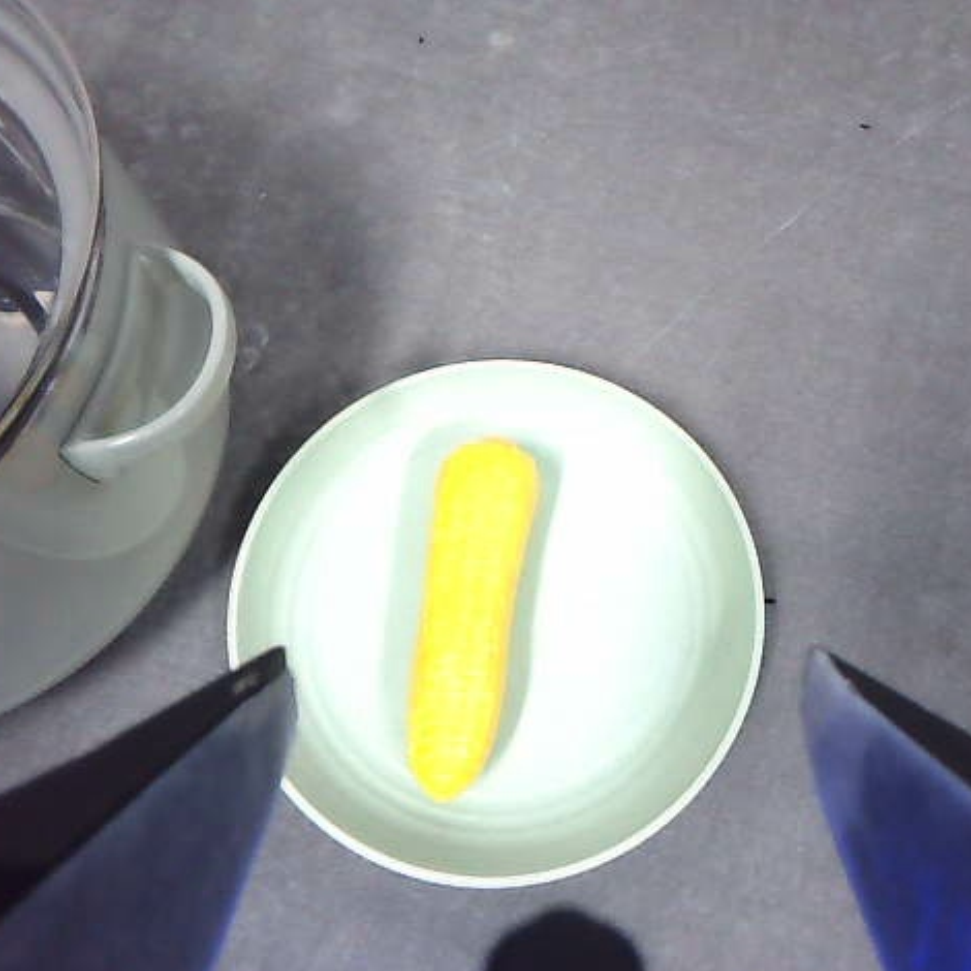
the plate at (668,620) sideways distance from gripper: 1.9 inches to the right
distance from fingertips to the corn: 8.2 inches
the plate forward separation from the jaw tips along the approach axis: 8.4 inches
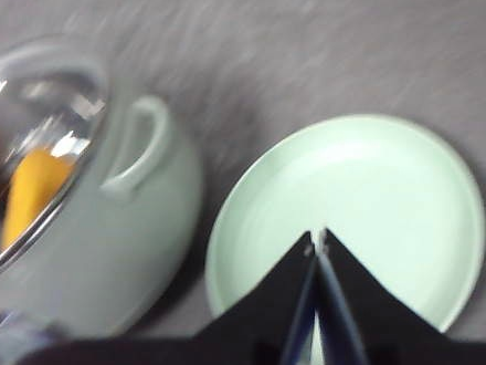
the plate at (376,204) sideways distance from gripper: 1.7 inches to the right
distance from fingertips to the corn at (37,194): 13.6 inches
the plate at (376,204) forward separation from the jaw tips along the approach axis: 8.6 inches
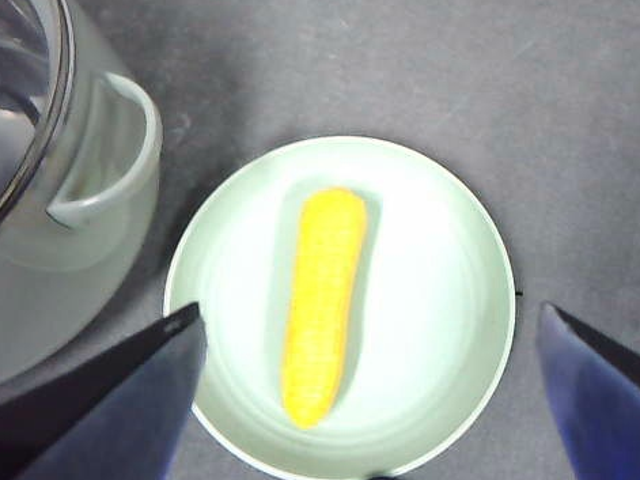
the plate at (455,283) sideways distance from gripper: 2.1 inches to the right
the plate forward separation from the jaw tips along the approach axis: 8.6 inches
